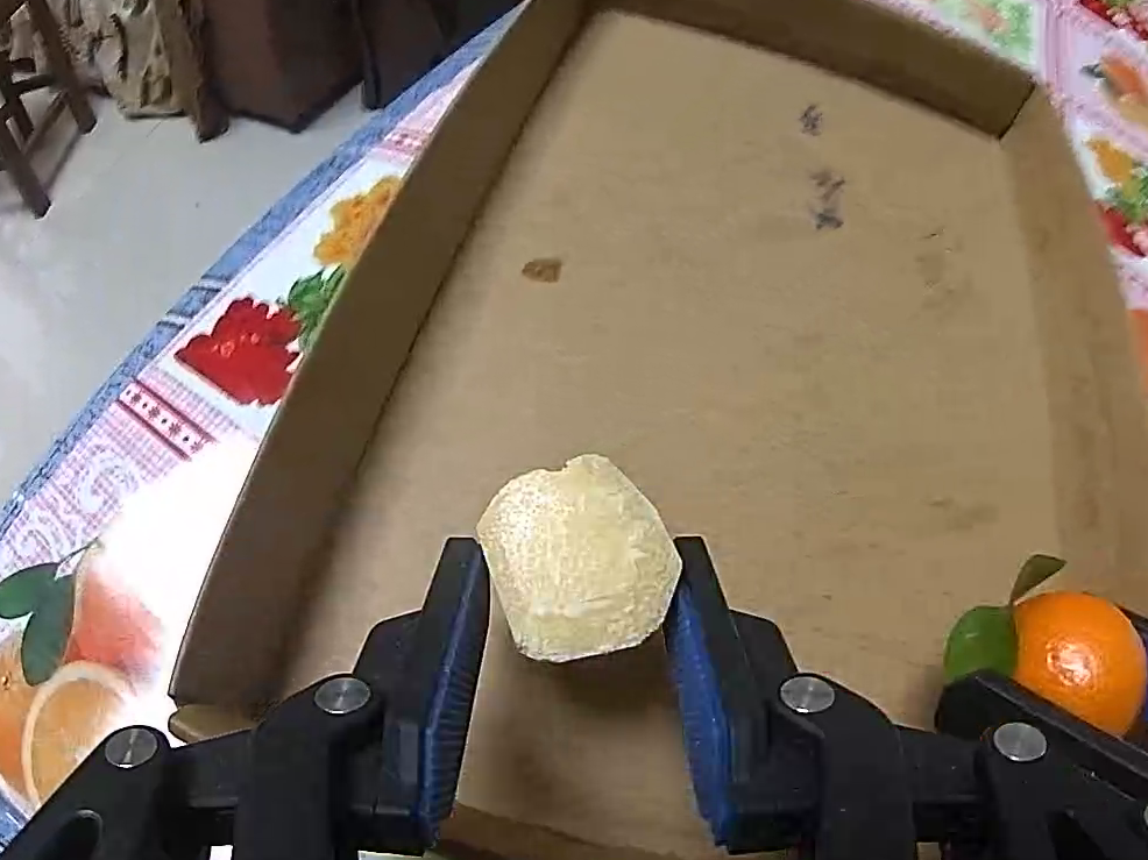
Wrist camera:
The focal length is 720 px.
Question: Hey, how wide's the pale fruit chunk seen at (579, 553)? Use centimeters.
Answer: Approximately 2.7 centimeters.

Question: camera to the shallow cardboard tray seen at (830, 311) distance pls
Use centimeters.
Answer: Its depth is about 20.0 centimeters.

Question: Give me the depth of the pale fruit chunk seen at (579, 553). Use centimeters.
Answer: It's roughly 10.3 centimeters from the lens.

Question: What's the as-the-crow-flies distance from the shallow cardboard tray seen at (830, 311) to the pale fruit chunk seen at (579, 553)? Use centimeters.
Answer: Just about 13.0 centimeters.

